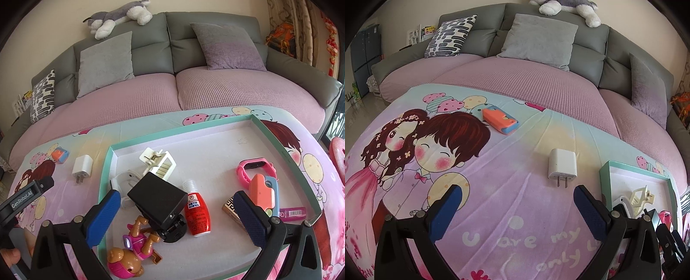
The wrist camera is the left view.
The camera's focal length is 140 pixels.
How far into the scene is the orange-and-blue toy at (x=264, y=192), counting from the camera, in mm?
Approx. 118 mm.

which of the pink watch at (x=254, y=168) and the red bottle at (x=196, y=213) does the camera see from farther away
The pink watch.

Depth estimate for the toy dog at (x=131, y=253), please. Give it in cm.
Approx. 10.0 cm.

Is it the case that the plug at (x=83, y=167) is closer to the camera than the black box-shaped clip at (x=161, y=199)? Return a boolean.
False

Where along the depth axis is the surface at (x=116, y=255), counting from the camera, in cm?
Approx. 9.1 cm.

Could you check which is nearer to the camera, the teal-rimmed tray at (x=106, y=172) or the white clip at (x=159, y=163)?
The white clip.

